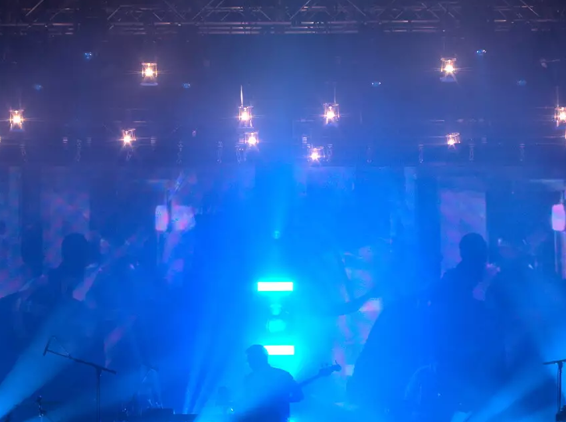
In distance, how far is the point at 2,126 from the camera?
702 inches

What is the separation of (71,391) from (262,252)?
449cm

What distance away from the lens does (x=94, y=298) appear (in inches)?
695

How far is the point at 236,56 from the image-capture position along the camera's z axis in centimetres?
1745

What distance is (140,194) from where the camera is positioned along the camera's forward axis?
1831 cm

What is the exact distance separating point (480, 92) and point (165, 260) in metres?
6.64

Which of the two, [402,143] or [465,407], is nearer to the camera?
[465,407]

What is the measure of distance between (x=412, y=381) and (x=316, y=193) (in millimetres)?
5294

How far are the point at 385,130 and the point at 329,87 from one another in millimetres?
1347

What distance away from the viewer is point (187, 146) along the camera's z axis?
18.2 meters

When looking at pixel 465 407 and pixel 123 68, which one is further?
pixel 123 68

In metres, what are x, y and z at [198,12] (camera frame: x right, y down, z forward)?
(-1.32, -3.12, 15.37)

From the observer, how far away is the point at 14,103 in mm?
17874

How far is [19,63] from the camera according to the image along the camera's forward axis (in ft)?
56.8

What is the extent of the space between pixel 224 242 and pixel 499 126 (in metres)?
5.54

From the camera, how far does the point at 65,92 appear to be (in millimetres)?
18060

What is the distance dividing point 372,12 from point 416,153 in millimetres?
3593

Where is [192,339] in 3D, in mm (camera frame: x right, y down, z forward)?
(-1587, 2264, 17392)

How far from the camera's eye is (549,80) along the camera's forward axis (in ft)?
59.4

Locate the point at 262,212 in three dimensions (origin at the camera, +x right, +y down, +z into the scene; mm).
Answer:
(-393, 35, 18395)

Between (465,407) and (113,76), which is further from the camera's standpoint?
(113,76)
